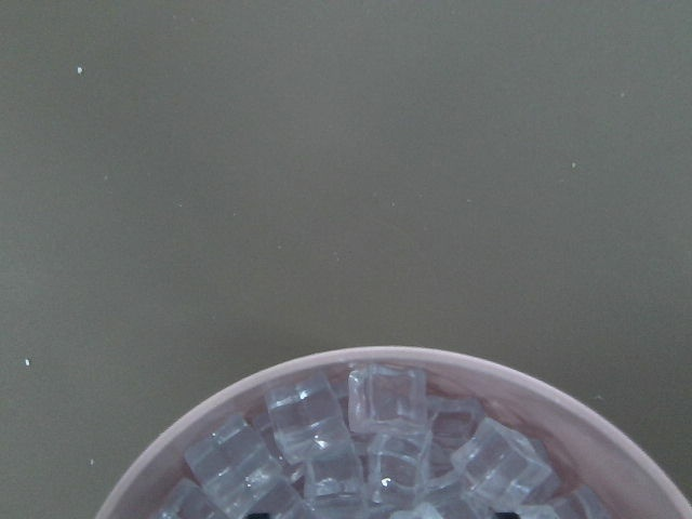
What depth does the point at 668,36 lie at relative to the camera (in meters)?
0.24

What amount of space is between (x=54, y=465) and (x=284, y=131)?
7.98 inches

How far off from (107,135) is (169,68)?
0.154 feet

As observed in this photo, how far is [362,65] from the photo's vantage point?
0.826 feet

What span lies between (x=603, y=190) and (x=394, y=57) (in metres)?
0.12

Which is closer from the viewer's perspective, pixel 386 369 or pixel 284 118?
pixel 386 369

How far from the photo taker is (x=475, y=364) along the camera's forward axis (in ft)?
0.49

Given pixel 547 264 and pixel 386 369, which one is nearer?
pixel 386 369

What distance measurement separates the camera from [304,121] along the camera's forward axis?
0.827 ft

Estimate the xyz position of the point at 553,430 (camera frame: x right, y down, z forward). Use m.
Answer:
(0.069, 0.056, 0.167)

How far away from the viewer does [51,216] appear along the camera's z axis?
0.849 ft

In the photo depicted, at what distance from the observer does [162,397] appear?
0.25 m

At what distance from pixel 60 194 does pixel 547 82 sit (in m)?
0.25

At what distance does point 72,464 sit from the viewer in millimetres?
249

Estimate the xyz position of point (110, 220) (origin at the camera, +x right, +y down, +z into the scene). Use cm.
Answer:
(-12.0, -2.2, 25.6)

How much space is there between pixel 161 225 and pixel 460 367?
0.565 feet

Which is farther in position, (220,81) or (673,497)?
(220,81)

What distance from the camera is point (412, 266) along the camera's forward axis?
0.797ft

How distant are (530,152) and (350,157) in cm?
8.7

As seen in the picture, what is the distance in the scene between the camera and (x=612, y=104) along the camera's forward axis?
241mm

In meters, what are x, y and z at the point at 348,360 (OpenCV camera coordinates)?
(0.001, 0.030, 0.154)
